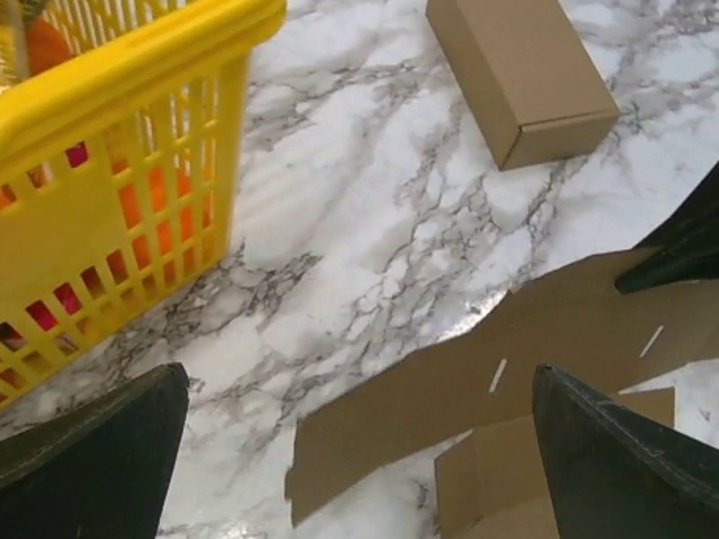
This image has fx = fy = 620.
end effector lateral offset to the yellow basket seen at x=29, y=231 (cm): 13.8 left
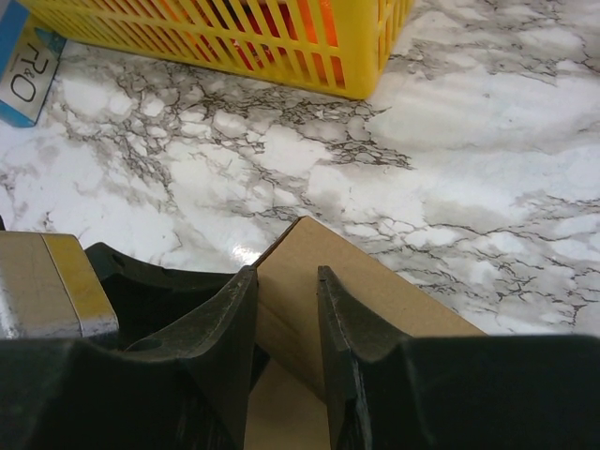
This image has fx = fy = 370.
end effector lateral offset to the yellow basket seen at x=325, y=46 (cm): 2.3 right
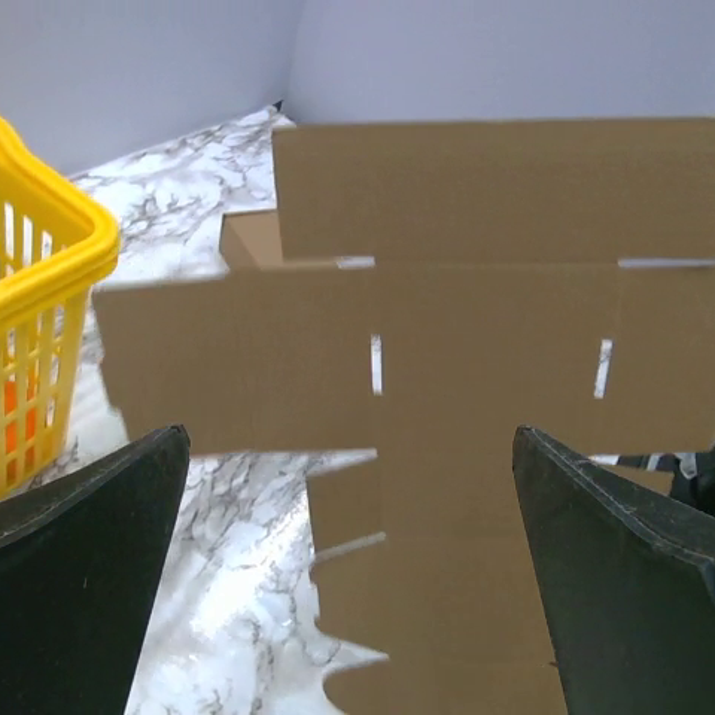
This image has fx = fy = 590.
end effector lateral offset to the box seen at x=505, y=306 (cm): 5.9 right
